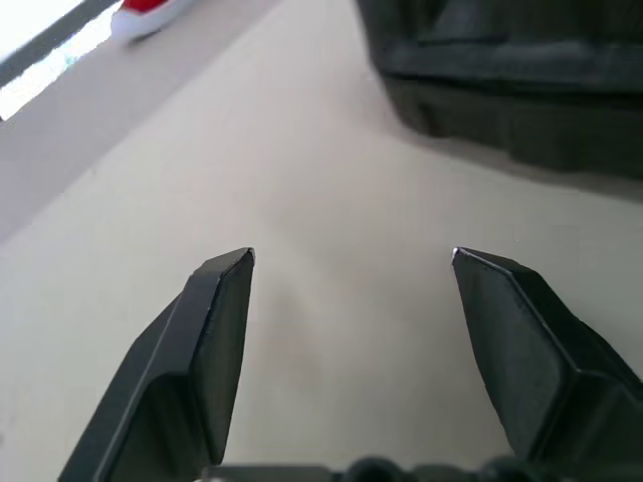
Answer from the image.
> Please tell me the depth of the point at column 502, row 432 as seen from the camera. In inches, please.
2.9 inches.
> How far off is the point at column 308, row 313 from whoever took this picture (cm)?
9.6 centimeters.
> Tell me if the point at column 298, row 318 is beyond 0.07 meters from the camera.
Yes.
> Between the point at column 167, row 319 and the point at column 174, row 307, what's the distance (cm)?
0.3 centimeters.
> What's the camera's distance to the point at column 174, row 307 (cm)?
6.9 centimeters.
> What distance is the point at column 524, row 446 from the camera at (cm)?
6.7 centimeters.
